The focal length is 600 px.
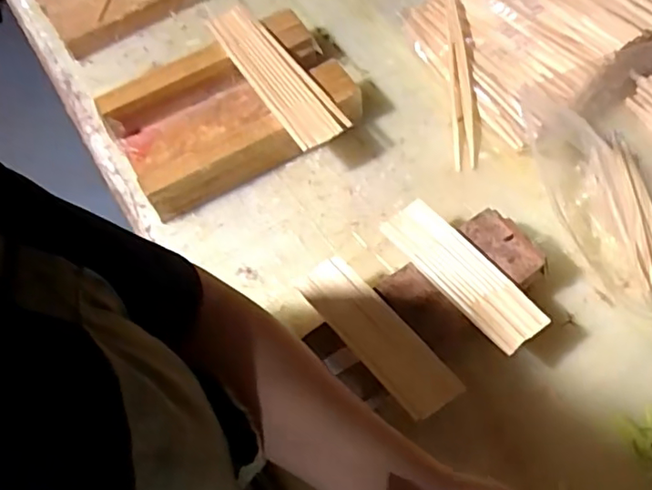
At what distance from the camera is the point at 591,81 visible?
2.215 ft

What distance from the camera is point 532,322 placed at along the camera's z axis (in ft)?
1.77

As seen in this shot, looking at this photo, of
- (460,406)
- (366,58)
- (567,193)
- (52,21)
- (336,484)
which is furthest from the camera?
(52,21)

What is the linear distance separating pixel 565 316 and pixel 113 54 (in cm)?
68.9

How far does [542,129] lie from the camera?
700 millimetres

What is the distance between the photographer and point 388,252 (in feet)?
2.17

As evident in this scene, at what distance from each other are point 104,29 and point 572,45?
2.050ft

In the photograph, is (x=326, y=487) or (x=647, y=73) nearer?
(x=326, y=487)

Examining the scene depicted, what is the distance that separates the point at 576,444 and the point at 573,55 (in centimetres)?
42.9

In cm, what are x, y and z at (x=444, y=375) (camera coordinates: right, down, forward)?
(10.4, 11.5, 52.4)

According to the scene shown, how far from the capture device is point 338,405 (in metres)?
0.41

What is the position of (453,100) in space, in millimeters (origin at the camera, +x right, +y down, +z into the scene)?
(159, -179, 740)

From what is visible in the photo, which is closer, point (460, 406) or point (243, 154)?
point (460, 406)

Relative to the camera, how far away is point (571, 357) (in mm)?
591

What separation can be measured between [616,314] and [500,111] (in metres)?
0.27

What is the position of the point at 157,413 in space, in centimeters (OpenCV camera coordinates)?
(-7.5, 7.5, 26.7)

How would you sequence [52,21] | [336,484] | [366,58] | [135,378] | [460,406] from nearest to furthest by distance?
[135,378]
[336,484]
[460,406]
[366,58]
[52,21]

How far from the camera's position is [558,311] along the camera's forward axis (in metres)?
0.61

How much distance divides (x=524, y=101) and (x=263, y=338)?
459mm

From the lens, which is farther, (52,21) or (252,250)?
(52,21)

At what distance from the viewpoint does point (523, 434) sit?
0.56 metres

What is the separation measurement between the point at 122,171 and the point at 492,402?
1.748ft

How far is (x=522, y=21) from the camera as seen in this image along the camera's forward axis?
0.71 metres
